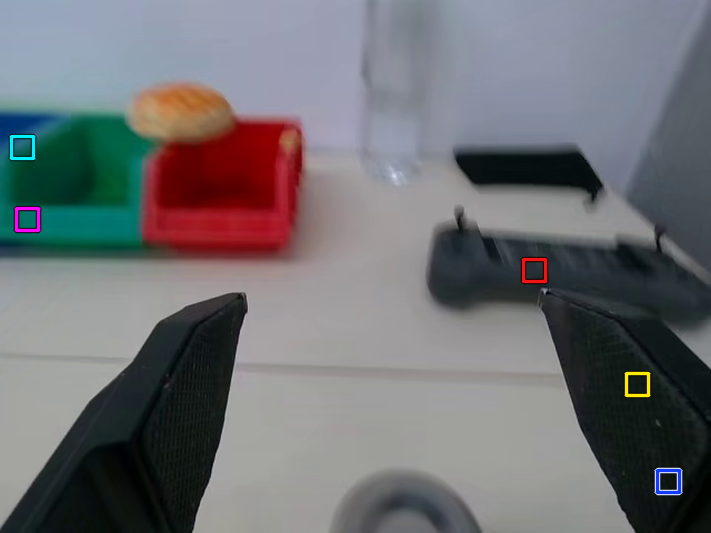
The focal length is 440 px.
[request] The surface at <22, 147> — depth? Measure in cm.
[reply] 38.9
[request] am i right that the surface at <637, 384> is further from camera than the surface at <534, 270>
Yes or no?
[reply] No
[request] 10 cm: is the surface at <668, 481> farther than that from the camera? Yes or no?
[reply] No
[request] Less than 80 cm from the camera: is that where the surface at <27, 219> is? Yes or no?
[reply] Yes
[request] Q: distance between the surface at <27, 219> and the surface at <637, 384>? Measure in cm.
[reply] 44.1
